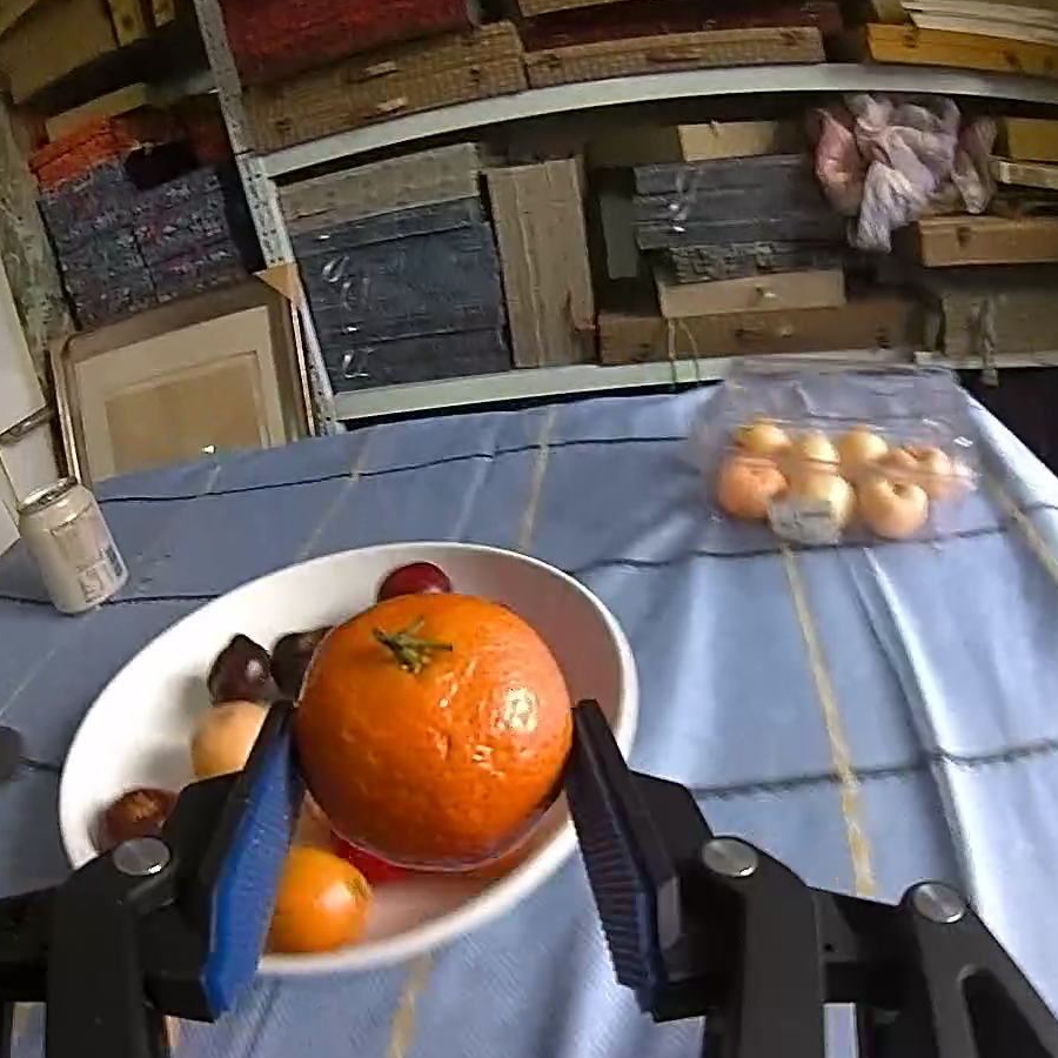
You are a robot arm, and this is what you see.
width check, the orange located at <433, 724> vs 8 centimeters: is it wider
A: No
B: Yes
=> A
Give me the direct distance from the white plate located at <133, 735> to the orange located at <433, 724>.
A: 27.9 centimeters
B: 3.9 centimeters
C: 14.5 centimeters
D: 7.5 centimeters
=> A
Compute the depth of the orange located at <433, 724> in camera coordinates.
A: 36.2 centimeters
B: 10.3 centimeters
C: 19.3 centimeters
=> B
